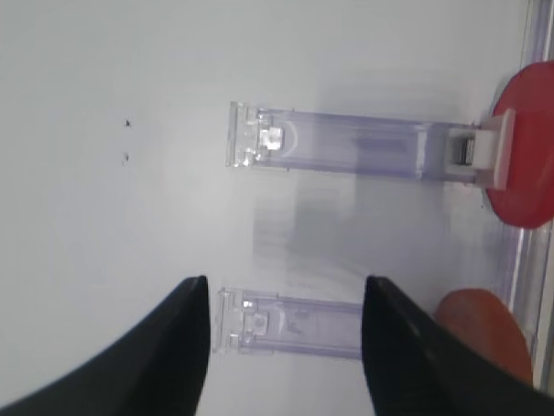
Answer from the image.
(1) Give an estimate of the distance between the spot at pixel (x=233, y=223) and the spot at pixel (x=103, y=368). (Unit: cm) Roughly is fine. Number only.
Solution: 20
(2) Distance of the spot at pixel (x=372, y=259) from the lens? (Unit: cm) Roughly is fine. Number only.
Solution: 27
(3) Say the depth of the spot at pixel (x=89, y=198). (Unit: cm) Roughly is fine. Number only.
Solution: 28
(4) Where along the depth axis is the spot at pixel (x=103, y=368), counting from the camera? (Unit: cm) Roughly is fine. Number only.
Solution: 8
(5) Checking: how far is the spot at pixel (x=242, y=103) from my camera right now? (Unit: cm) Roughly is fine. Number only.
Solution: 26
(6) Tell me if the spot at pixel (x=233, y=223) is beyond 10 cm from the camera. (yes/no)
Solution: Yes
